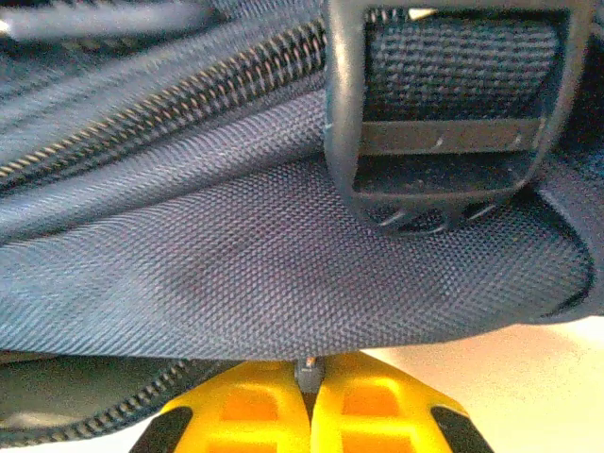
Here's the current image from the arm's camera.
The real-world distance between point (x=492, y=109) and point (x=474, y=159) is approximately 0.8 cm.
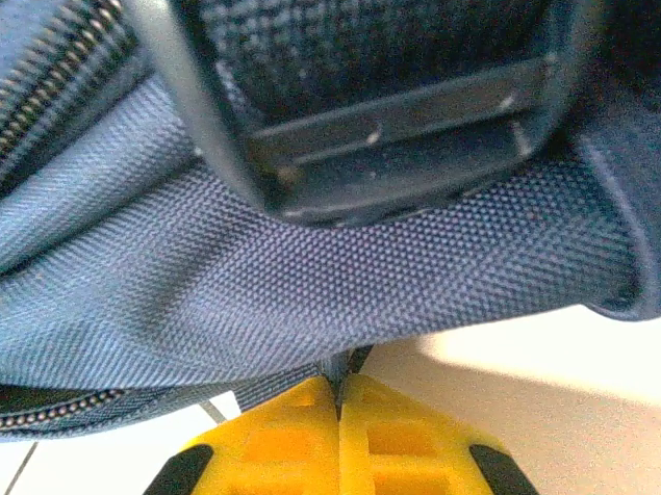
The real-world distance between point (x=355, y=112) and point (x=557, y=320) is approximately 7.1 cm.
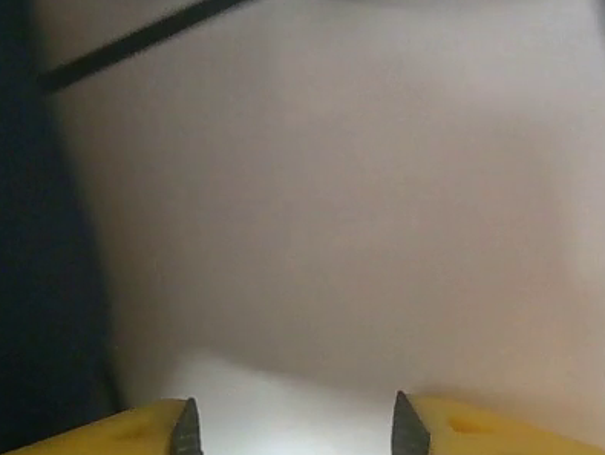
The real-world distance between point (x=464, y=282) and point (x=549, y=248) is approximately 1.3 cm.
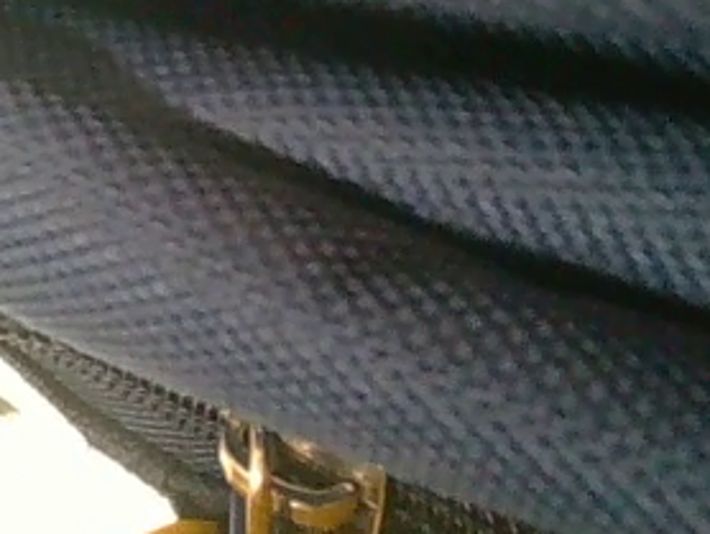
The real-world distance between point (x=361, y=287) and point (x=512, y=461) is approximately 1.3 cm.
